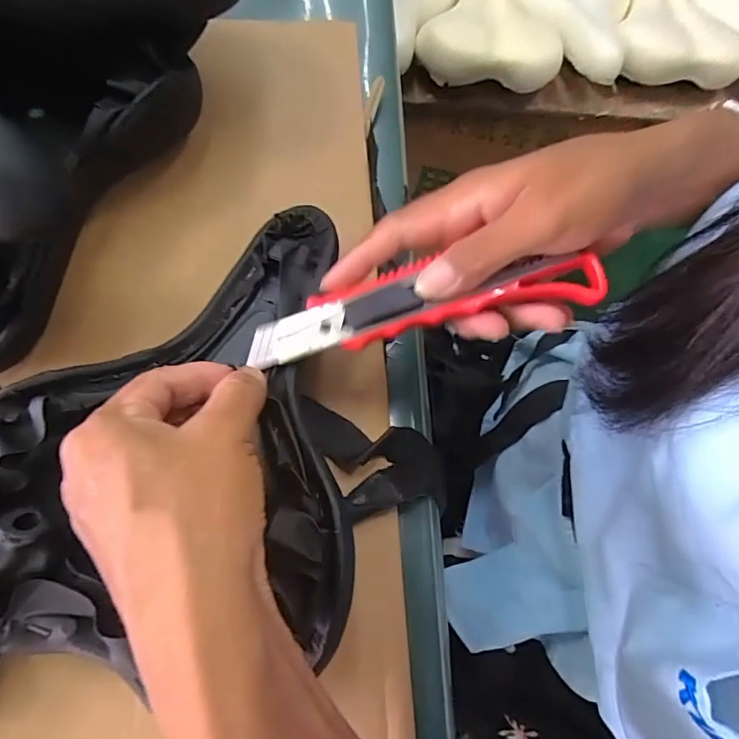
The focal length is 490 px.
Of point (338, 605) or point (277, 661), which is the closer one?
point (277, 661)

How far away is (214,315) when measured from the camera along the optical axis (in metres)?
0.250

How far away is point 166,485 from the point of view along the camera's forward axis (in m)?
0.144

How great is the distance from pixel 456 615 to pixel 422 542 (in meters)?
0.149

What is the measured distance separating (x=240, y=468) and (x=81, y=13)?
0.269 meters

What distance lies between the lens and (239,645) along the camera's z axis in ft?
0.429

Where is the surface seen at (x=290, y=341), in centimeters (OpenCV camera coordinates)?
(-3.8, -1.3, 23.4)

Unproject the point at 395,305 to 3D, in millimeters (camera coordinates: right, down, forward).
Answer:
(12, -29, 226)

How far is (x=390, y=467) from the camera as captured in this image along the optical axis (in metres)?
0.267

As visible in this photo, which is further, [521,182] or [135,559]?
[521,182]

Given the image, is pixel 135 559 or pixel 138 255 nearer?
pixel 135 559

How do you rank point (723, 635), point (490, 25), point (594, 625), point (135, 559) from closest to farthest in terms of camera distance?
point (135, 559), point (723, 635), point (594, 625), point (490, 25)

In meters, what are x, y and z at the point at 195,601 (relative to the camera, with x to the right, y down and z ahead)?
(-0.046, 0.061, 0.129)

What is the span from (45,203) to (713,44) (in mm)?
810

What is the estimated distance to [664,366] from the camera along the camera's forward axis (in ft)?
0.656

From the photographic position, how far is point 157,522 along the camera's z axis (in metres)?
0.137

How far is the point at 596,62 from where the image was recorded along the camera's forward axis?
25.02 inches

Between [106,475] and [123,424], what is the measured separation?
0.066 feet

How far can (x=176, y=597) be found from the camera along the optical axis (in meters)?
0.129

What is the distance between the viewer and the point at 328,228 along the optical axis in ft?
0.917

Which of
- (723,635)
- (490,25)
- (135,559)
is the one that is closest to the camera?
(135,559)

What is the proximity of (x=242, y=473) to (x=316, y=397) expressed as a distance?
118 mm

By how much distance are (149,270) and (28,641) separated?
205 millimetres
